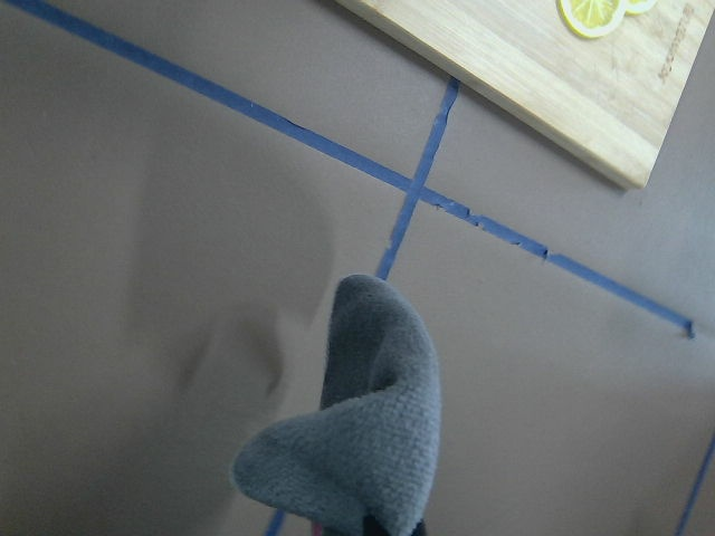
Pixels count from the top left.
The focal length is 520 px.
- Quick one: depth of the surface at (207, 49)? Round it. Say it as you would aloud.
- thirteen inches
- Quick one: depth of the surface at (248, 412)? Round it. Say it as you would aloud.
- fourteen inches
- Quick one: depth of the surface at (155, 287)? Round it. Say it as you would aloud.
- thirteen inches
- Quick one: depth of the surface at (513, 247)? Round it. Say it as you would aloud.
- sixteen inches
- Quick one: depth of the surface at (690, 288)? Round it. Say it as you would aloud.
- nineteen inches
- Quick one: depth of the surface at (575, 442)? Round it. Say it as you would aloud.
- eighteen inches
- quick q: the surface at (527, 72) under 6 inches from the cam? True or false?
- false
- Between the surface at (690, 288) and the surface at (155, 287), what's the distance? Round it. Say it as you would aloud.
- eighteen inches
